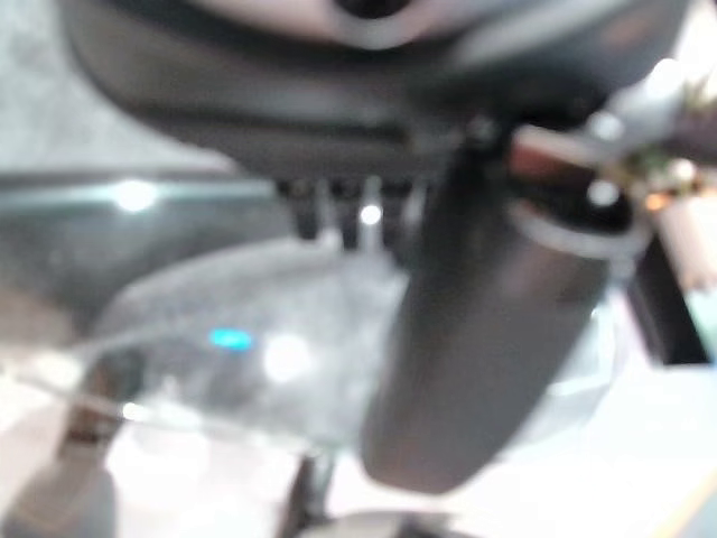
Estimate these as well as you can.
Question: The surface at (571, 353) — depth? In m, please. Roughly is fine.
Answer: Its depth is about 0.07 m.

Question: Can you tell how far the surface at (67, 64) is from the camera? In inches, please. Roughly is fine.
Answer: About 18 in.

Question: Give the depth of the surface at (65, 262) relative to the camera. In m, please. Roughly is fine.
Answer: Estimated at 0.20 m.

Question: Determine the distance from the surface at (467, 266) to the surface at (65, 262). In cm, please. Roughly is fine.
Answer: Roughly 24 cm in a straight line.

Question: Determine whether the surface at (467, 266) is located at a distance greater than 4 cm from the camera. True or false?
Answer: true

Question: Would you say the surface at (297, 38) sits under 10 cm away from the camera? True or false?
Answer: true

